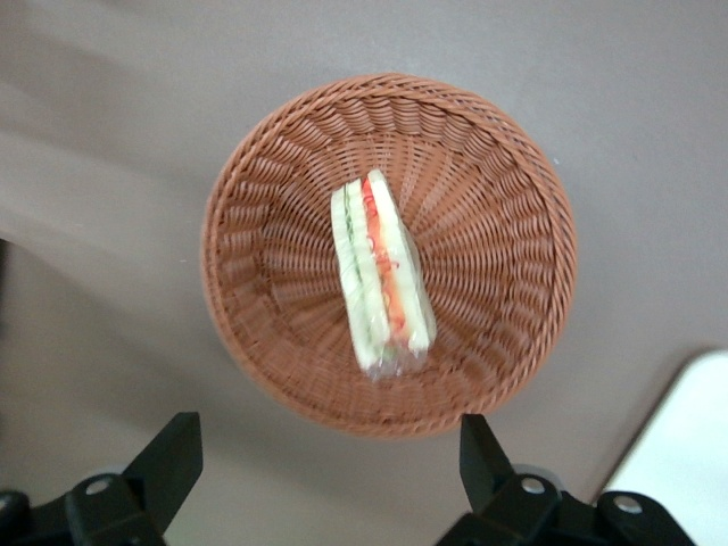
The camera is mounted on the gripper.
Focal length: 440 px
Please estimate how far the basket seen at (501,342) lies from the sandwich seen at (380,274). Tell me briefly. Straight line: 146 mm.
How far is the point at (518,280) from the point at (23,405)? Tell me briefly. Somewhere around 531 mm.
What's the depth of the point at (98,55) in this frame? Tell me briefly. I'd estimate 369 mm.
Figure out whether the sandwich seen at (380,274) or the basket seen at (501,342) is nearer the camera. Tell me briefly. The sandwich, by the look of it.
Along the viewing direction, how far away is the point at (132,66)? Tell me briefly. About 369 mm.
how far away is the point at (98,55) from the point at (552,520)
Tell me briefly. The distance is about 452 mm.
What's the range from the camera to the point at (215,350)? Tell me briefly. About 439 mm.
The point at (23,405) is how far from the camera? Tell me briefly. Roughly 479 mm.
